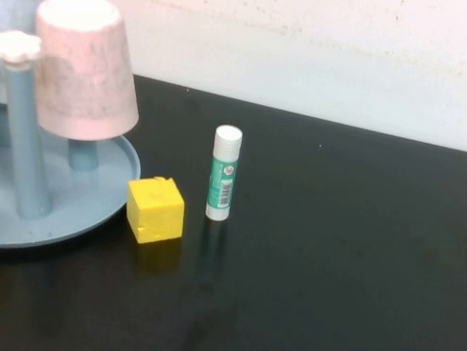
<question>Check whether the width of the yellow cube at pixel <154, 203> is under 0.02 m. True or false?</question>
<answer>false</answer>
